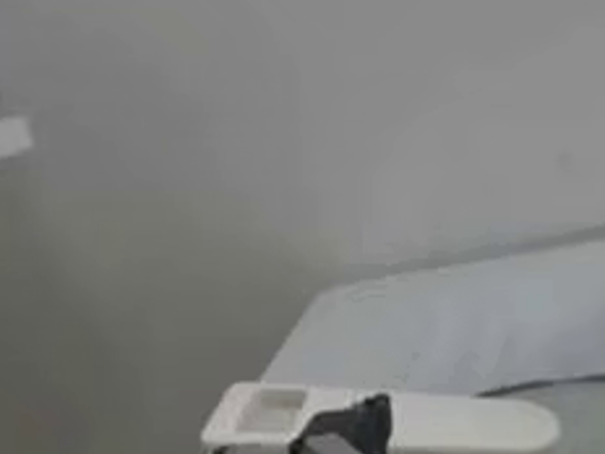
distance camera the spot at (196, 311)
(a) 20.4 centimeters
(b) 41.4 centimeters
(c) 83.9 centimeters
c
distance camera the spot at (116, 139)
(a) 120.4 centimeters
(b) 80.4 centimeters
b
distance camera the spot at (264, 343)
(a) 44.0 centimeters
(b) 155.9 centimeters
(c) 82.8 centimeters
c
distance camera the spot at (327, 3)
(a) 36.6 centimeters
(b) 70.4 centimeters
b
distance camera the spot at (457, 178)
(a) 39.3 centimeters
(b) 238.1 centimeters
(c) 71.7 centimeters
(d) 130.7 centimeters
c
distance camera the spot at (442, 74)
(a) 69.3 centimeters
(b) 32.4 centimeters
a
